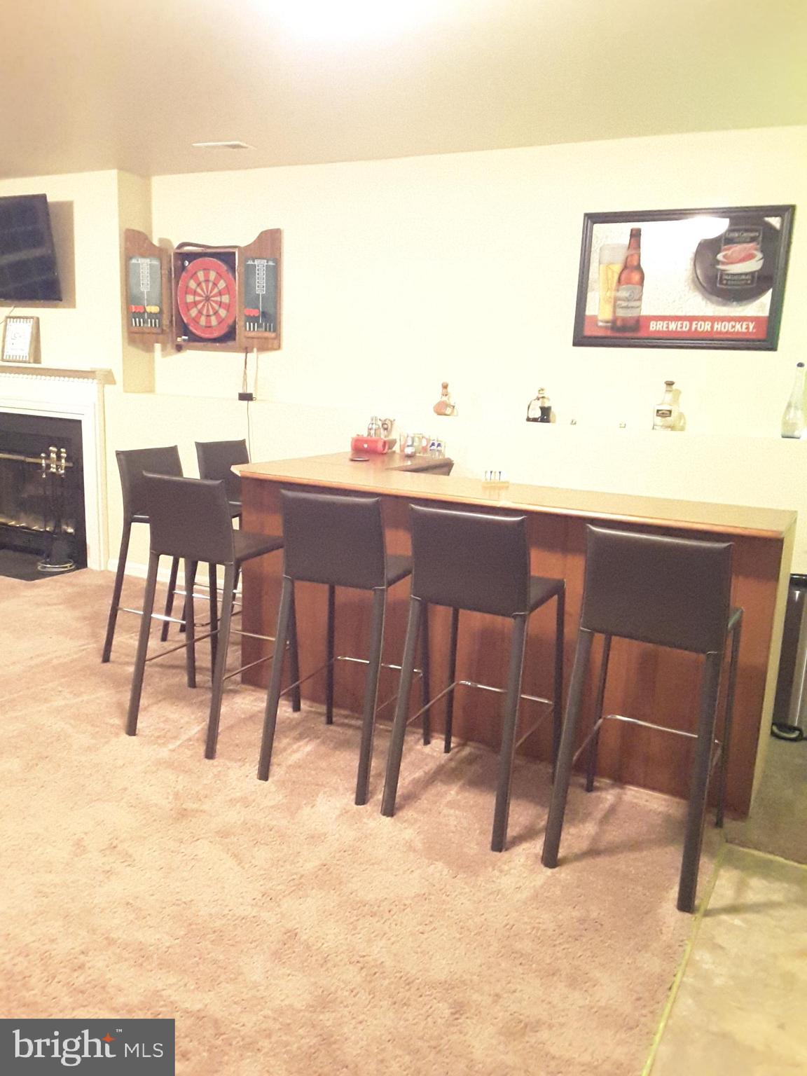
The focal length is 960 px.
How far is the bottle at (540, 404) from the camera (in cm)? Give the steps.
Opposite edges: (540, 388), (540, 423)
True size ≈ 17.0 cm
Size in the image = 423 - 388 = 35 px
Distance from the camera = focal length × true size / size in the image = 960 × 17.0 / 35 = 466.3 cm
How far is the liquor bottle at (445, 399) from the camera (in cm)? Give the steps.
Opposite edges: (442, 382), (451, 416)
True size ≈ 17.9 cm
Size in the image = √((451 - 442)² + (416 - 382)²) = 35 px
Distance from the camera = focal length × true size / size in the image = 960 × 17.9 / 35 = 491.0 cm
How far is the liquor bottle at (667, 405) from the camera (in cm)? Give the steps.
Opposite edges: (670, 380), (664, 430)
True size ≈ 22.9 cm
Size in the image = √((670 - 664)² + (430 - 380)²) = 50 px
Distance from the camera = focal length × true size / size in the image = 960 × 22.9 / 50 = 439.7 cm
